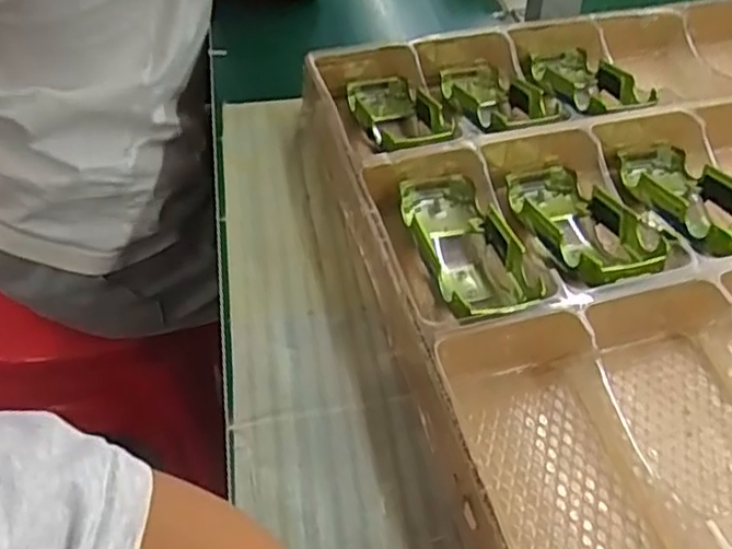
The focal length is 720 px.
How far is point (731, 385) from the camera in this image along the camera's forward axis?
1.248 feet

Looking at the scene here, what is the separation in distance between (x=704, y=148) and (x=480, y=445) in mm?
295

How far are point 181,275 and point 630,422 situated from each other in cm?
49.1

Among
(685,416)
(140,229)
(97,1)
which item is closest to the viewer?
(685,416)

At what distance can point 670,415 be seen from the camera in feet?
1.21

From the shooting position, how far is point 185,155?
70.2 centimetres

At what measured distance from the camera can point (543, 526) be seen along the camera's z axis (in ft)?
1.08

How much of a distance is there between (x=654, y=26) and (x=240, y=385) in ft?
1.53

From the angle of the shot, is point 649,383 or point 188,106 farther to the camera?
point 188,106

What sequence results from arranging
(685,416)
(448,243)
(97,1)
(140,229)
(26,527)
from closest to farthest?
1. (26,527)
2. (685,416)
3. (448,243)
4. (97,1)
5. (140,229)

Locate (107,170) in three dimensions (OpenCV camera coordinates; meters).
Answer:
(-0.225, -0.091, 0.644)

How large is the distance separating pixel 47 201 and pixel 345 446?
0.42 metres

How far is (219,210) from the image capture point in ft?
1.70

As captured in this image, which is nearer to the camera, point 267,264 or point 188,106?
point 267,264

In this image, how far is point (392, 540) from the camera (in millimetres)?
335

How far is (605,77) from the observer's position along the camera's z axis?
57.5 cm

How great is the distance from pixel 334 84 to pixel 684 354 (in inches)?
13.25

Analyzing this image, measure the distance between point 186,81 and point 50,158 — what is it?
0.455 feet

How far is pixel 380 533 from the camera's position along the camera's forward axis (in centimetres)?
33.7

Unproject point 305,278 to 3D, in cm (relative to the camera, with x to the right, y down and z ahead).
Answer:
(-3.7, 0.2, 45.4)

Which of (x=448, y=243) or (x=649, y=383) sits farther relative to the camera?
(x=448, y=243)

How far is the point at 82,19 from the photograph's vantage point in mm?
601

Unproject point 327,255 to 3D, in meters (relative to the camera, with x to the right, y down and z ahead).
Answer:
(-0.024, -0.012, 0.463)
